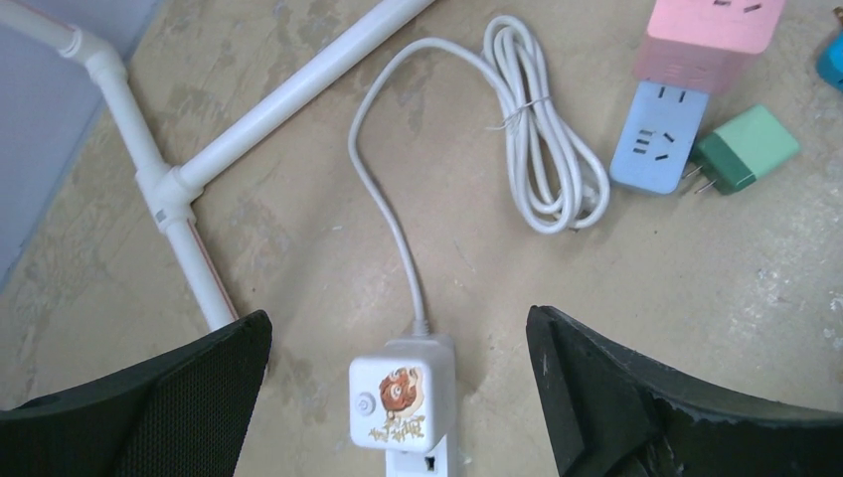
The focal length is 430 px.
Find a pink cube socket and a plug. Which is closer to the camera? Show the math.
Pink cube socket: at (710, 35), depth ≈ 22.3 cm
Plug: at (668, 108), depth ≈ 28.0 cm
Depths: 22.3 < 28.0
Answer: pink cube socket
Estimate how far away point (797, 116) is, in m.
0.283
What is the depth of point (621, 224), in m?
0.311
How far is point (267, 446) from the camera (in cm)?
38.7
